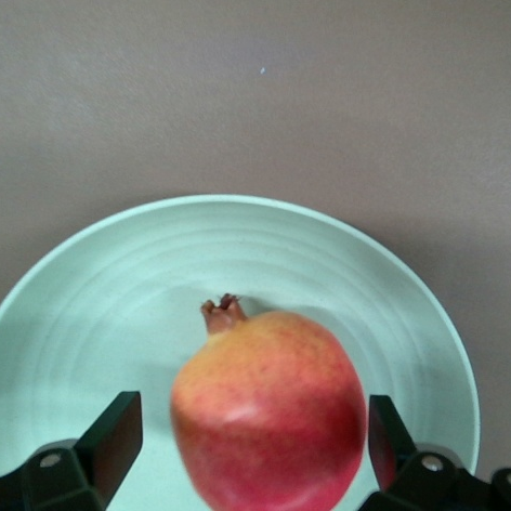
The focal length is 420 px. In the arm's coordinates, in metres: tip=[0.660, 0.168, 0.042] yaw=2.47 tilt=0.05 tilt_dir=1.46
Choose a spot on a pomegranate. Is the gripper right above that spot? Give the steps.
Pomegranate: at (267, 402)
Spot straight below the gripper: (258, 405)
Gap right in the picture ≈ 0.004 m
Gap up in the picture ≈ 0.015 m
Picture right, in the arm's axes = (cos(yaw), sin(yaw)) = (cos(2.47), sin(2.47)) = (-0.783, 0.622)
Picture up, in the arm's axes = (-sin(yaw), cos(yaw)) = (-0.622, -0.783)
Move = gap right × picture right + gap up × picture up = 0.004 × (-0.783, 0.622) + 0.015 × (-0.622, -0.783) = (-0.012, -0.009) m
Target = tip + move = (0.660, 0.168) + (-0.012, -0.009) = (0.648, 0.159) m
Length of the move = √((-0.012)² + (-0.009)²) = 0.015 m
Lined up (within 0.02 m)? 0.015 < 0.02, so yes
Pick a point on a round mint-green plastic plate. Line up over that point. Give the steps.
Round mint-green plastic plate: at (102, 320)
Spot straight below the gripper: (258, 405)
Gap right in the picture ≈ -0.072 m
Gap up in the picture ≈ 0.025 m
Picture right, in the arm's axes = (cos(yaw), sin(yaw)) = (cos(2.47), sin(2.47)) = (-0.783, 0.622)
Picture up, in the arm's axes = (-sin(yaw), cos(yaw)) = (-0.622, -0.783)
Move = gap right × picture right + gap up × picture up = -0.072 × (-0.783, 0.622) + 0.025 × (-0.622, -0.783) = (0.041, -0.064) m
Target = tip + move = (0.660, 0.168) + (0.041, -0.064) = (0.701, 0.104) m
Length of the move = √(0.041² + (-0.064)²) = 0.076 m
Already lined up (within 0.02 m)? 0.076 ≥ 0.02, so no
